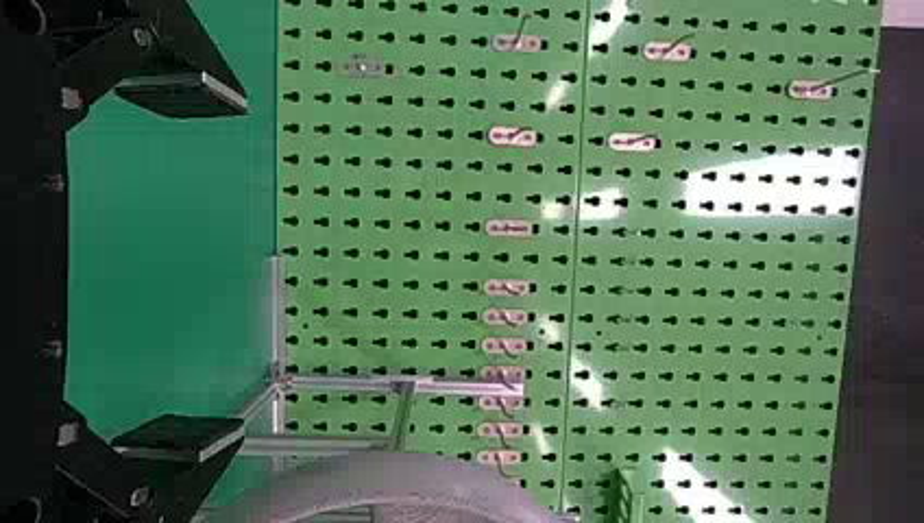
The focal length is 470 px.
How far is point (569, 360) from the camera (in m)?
0.812
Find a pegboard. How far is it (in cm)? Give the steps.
Position in the image: (473, 203)
Endpoints: (288, 261), (850, 261)
Apparent span = 850 - 288 = 562 px
Real span ≈ 97.0 cm
Depth = focal length × real span / apparent span = 470 × 97.0 / 562 = 81.1 cm
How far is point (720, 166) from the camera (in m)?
0.793
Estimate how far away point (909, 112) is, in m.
0.861
